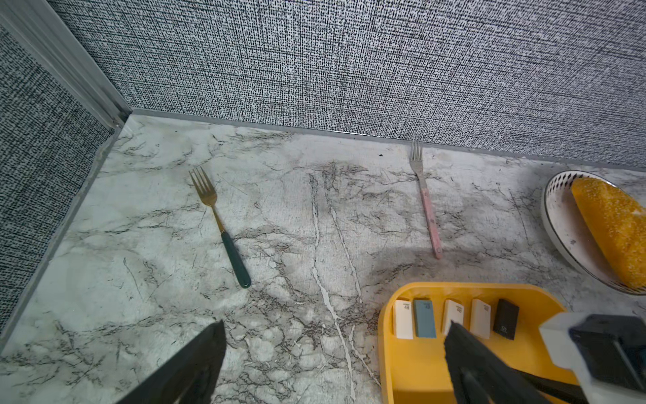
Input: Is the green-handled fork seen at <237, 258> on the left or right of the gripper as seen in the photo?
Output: Left.
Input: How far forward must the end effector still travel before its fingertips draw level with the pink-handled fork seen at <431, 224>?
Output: 25.2 centimeters.
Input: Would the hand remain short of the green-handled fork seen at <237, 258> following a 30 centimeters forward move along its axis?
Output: No.
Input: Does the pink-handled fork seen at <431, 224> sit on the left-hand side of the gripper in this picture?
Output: No.
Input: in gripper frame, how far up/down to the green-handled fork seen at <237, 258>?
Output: 11.4 centimeters down.
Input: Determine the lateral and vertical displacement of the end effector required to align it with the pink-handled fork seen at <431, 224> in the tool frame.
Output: 16.5 centimeters right, then 10.2 centimeters down.
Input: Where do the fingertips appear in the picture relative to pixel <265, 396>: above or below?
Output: Above.
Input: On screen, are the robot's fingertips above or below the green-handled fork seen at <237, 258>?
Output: Below.
